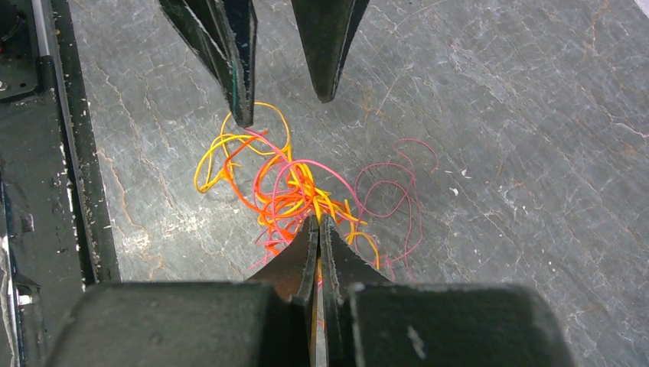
**In terms of distance from the camera, does the spot at (x=624, y=21) exceed the spot at (x=141, y=112)? (yes/no)**
yes

**Quick one: depth of the spot at (x=389, y=185), in cm?**
35.6 centimeters

**What's the depth to the spot at (x=252, y=24), in cm?**
15.0 centimeters

**Could you estimate how far the spot at (x=369, y=141) is from the camera, in cm?**
37.0 centimeters

**Less than 20 centimeters from the camera: is that where the spot at (x=112, y=248) is? (yes/no)**
no

**How far off is the spot at (x=420, y=248) from whoever took this picture, in cm?**
33.8 centimeters

**Any idea how far the spot at (x=369, y=141) is from the spot at (x=112, y=248), in cm?**
28.9 centimeters

